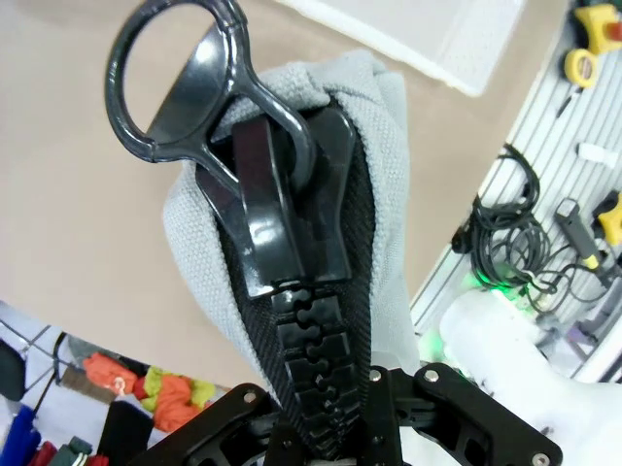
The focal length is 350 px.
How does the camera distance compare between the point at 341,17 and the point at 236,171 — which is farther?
the point at 341,17

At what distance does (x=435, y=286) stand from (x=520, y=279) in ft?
0.49

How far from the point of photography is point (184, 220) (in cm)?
7.6

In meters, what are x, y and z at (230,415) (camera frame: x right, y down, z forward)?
(-0.023, 0.051, 0.091)

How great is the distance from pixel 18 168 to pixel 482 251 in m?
0.64

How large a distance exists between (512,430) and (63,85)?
0.39m

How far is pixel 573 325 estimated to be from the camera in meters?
0.66

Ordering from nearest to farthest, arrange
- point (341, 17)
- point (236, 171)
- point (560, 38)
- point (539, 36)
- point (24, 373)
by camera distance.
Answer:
point (236, 171) < point (341, 17) < point (539, 36) < point (560, 38) < point (24, 373)

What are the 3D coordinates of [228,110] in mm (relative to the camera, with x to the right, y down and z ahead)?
(-18, -27, 70)

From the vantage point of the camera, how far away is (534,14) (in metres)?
0.27

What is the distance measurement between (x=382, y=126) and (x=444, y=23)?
0.916ft

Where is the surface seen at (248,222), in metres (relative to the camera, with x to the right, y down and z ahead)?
(-0.012, -0.003, 0.066)

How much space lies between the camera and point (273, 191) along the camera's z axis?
65mm

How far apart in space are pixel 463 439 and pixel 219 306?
0.08m

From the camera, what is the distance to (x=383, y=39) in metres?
0.21

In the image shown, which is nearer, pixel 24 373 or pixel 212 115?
pixel 212 115

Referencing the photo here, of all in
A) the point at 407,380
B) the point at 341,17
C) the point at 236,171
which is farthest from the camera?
the point at 341,17

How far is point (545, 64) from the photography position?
417 millimetres

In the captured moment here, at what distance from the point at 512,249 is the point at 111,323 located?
605 millimetres

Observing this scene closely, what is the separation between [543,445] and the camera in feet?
0.21

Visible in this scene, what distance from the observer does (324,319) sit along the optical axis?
0.07m

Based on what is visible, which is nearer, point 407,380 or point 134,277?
point 407,380

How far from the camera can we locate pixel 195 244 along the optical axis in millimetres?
75
